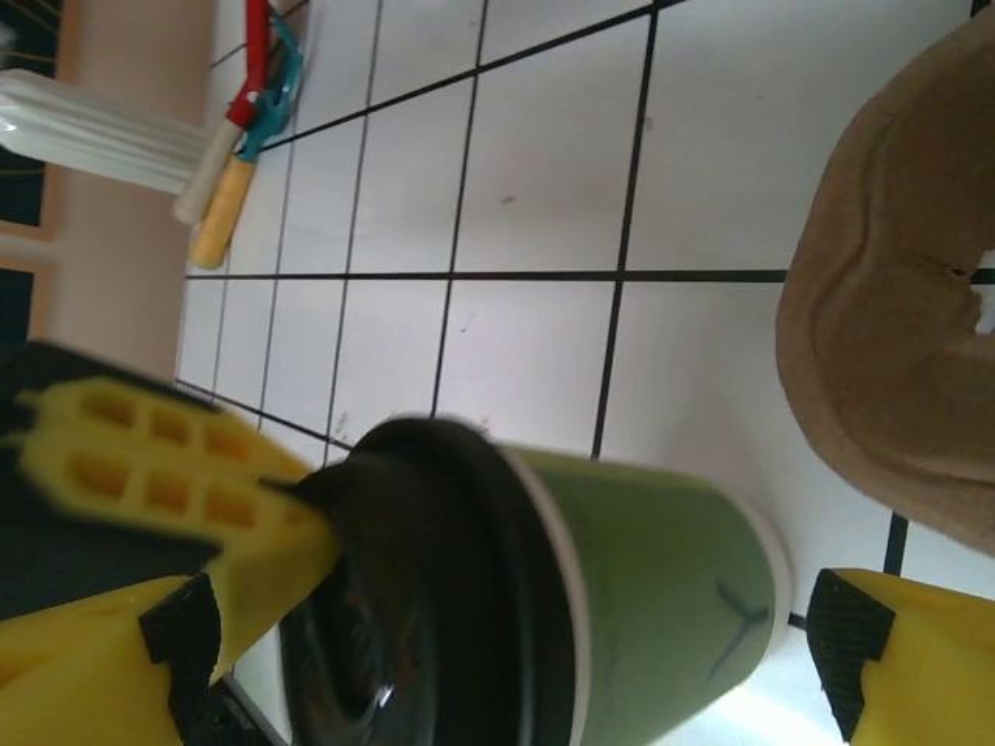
(1) If the hand keeps moving straight where it points, how far until the fingertips are level with the brown pulp cup carrier @ (886, 366)? (in centimetres)
Solution: approx. 6.5 centimeters
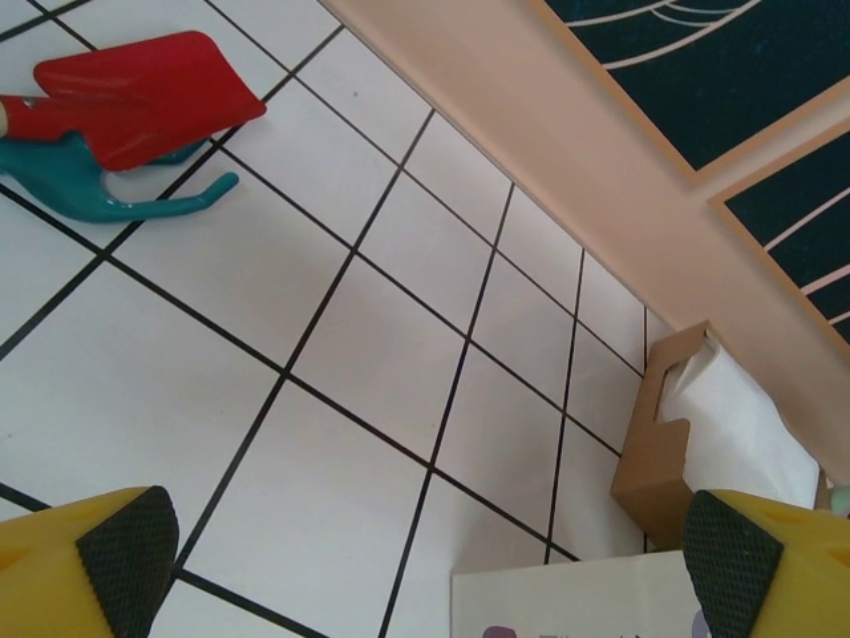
(2) If the hand keeps moving straight where it points, how far until the fingertips are level with the red trowel @ (140, 100)? (in centimetres)
Solution: approx. 20.9 centimeters
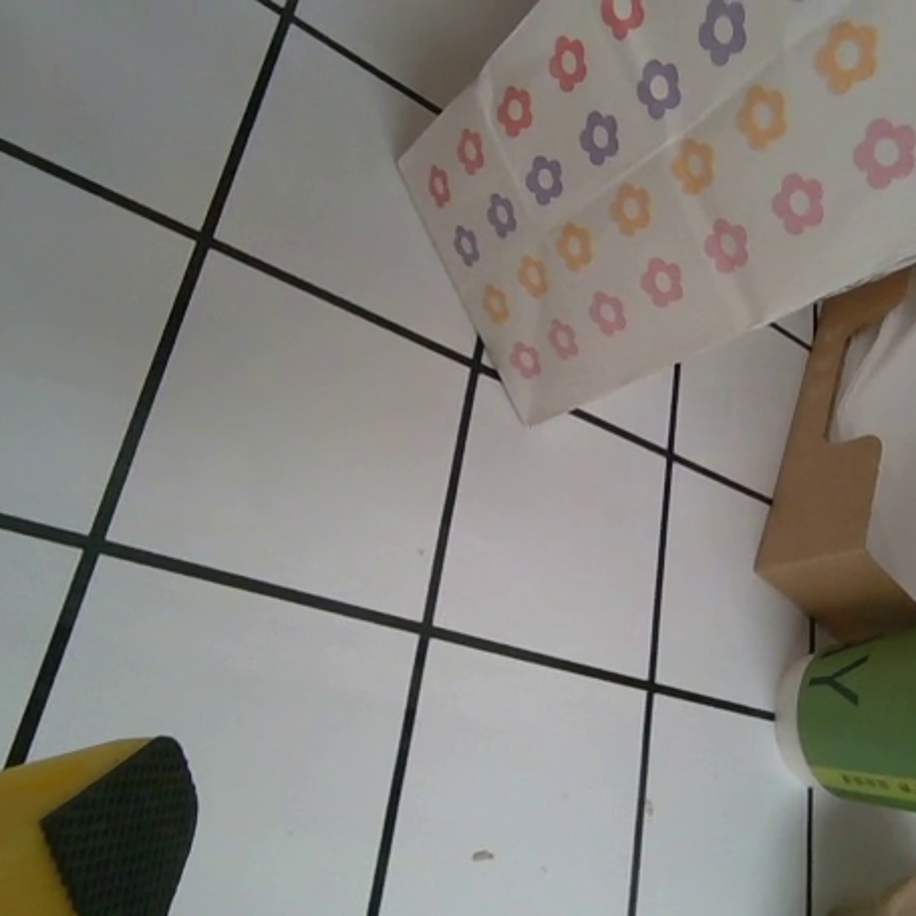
(3) If the hand keeps moving straight where it points, how far until the fingertips are level with the bag @ (653, 180)? (in centimetres)
Solution: approx. 16.9 centimeters
